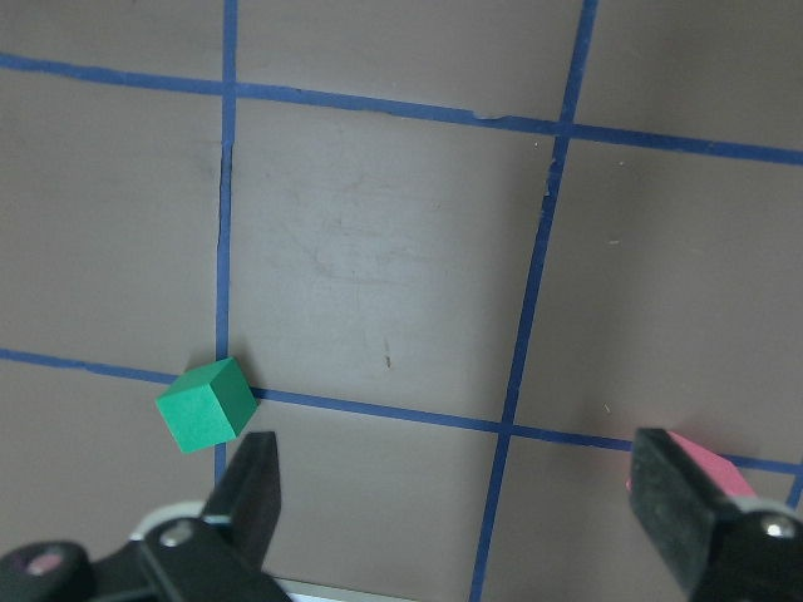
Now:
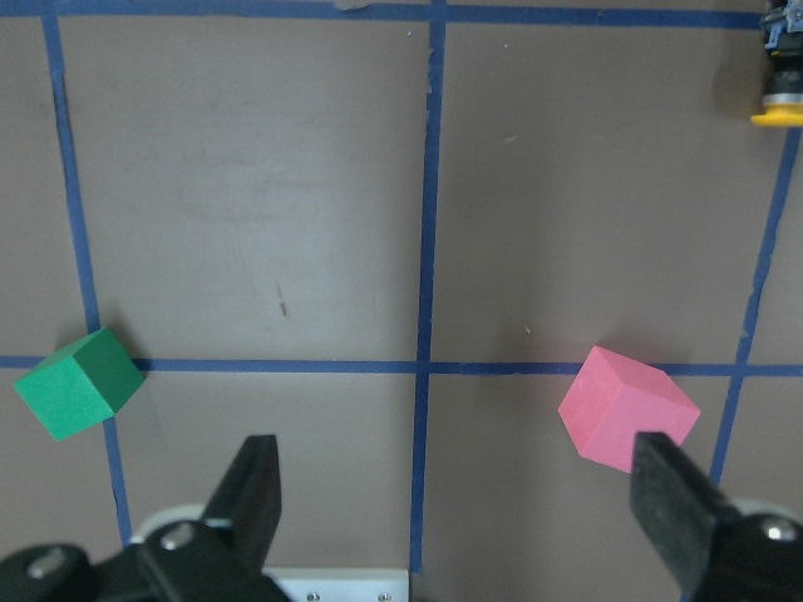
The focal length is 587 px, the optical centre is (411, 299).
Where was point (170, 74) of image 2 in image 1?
[322, 155]
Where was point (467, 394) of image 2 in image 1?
[542, 458]
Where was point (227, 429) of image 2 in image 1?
[322, 459]
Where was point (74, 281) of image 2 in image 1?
[212, 316]
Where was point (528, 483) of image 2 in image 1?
[588, 546]
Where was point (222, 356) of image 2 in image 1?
[328, 396]
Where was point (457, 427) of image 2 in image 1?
[528, 486]
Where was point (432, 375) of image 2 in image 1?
[513, 437]
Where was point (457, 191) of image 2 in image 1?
[559, 279]
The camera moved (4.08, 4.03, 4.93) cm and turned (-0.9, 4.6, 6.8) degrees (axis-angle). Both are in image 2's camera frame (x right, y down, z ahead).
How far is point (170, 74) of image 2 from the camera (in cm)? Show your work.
Match in image 1: (322, 155)
Lens distortion: small
Without the rotation = (322, 155) rotated by (0.9, -4.6, -6.8) degrees = (255, 157)
Parallax in x = 255 - 170 = 85 px
Pixels from centre = 255 - 411 = -156 px
Depth = (focal length × move right - pixels from centre × move ahead) / parallax = (587 × 4.08 - (-156) × 4.93) / 85 = (2394.96 - (-769.08)) / 85 = 3164.04 / 85 = 37.2 cm
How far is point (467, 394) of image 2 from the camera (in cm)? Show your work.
Match in image 1: (542, 458)
Lens distortion: small
Without the rotation = (542, 458) rotated by (0.9, -4.6, -6.8) degrees = (510, 432)
Parallax in x = 510 - 467 = 43 px
Pixels from centre = 510 - 411 = 99 px
Depth = (focal length × move right - pixels from centre × move ahead) / parallax = (587 × 4.08 - 99 × 4.93) / 43 = (2394.96 - 488.07) / 43 = 1906.89 / 43 = 44.3 cm
